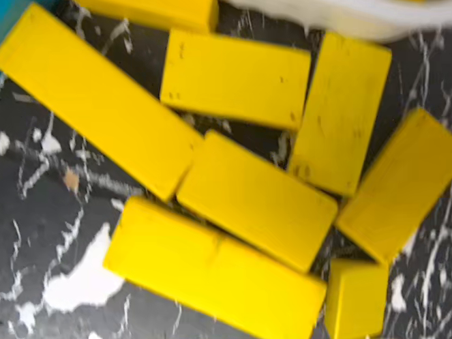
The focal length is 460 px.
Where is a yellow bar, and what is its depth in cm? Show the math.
Pixel: (44, 56)
Edges: (77, 131), (123, 73)
Size in pixels = √((123 - 77)² + (131 - 73)²) = 74 px
True size ≈ 2.9 cm
Depth = focal length · true size / size in pixels = 460 · 2.9 / 74 = 18.0 cm
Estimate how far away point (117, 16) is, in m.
0.199
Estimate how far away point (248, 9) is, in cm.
20.7
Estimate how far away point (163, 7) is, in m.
0.178
